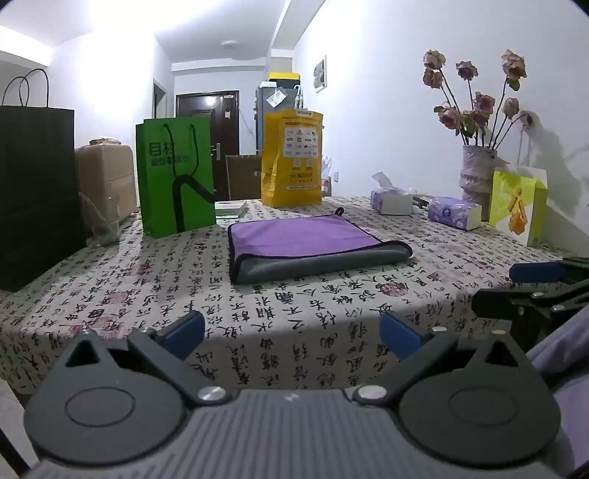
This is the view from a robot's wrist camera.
### Pick the nearer of the spot at pixel (486,239) and the spot at pixel (109,74).
The spot at pixel (486,239)

### Find a light-green box and give the pixel.
(517,206)

### Taking depth into account, what's the distance between the spot at pixel (514,202) and the purple towel at (306,236)?
0.577 metres

### What's the depth of the yellow bag at (293,158) in this frame?
0.801 metres

### Of the spot at pixel (335,229) and the spot at pixel (229,357), which lies nearer to the camera?
The spot at pixel (229,357)

